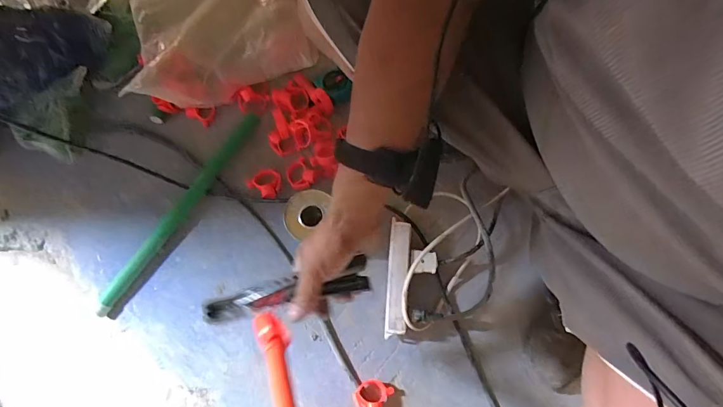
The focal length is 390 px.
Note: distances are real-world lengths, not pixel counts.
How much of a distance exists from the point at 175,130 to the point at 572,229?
27.23 inches

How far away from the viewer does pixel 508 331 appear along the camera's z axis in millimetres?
616

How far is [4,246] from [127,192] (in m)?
0.228

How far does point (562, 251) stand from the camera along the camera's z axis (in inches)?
16.15

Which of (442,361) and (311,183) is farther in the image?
(311,183)

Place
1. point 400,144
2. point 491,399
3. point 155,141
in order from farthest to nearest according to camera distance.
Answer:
point 155,141, point 491,399, point 400,144

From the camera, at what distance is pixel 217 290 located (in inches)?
25.63

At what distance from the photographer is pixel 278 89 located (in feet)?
2.411

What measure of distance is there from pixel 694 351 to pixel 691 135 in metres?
0.215

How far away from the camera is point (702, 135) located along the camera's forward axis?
7.20 inches

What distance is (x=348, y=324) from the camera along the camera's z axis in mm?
614

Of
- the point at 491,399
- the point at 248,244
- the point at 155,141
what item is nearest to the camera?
the point at 491,399

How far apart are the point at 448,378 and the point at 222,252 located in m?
0.424

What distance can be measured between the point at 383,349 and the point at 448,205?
0.844ft

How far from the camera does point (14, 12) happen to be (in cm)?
64.3

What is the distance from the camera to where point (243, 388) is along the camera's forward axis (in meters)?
0.590

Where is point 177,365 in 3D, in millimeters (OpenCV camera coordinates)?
(-290, 255, 605)

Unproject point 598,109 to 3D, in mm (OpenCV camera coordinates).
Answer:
(154, -61, 250)

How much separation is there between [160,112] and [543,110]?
0.661 meters

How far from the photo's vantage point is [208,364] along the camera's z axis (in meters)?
0.605

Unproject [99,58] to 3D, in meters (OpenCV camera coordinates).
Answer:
(-0.484, -0.268, 0.713)

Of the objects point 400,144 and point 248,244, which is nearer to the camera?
point 400,144

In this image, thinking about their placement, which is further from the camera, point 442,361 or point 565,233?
point 442,361
